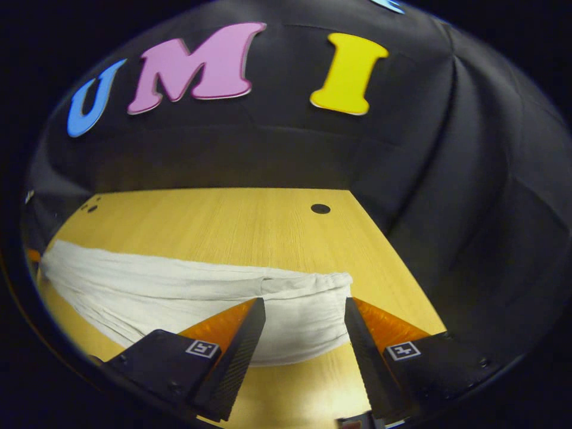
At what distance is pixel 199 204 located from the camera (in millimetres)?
546

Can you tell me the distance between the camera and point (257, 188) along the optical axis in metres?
0.63

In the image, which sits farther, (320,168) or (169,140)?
(320,168)

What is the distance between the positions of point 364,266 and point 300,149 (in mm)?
405

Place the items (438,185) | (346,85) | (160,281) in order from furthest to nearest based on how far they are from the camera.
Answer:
(438,185) > (346,85) > (160,281)

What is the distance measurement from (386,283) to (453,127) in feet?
2.19

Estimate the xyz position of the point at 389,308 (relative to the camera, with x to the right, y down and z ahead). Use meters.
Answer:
(0.165, 0.175, 0.243)

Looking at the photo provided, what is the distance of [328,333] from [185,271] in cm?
27.2

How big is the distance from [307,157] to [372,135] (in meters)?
0.23

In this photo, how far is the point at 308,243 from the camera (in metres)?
0.41

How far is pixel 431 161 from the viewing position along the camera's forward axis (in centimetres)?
50.9

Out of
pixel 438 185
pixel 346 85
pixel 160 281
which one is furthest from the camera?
pixel 438 185

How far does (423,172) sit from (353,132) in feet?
1.01

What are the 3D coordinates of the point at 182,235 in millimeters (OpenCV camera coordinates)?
(-259, 55, 424)

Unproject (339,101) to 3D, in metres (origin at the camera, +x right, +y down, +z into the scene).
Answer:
(0.139, -0.359, 0.430)

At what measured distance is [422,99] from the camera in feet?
1.34

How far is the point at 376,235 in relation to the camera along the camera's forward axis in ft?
1.43

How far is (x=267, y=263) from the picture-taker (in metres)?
0.35

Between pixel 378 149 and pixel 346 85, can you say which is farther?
pixel 378 149

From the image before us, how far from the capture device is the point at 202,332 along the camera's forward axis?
0.08m

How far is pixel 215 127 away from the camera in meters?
0.45

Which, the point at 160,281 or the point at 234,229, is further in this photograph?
the point at 234,229

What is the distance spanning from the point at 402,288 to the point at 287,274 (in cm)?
21.6
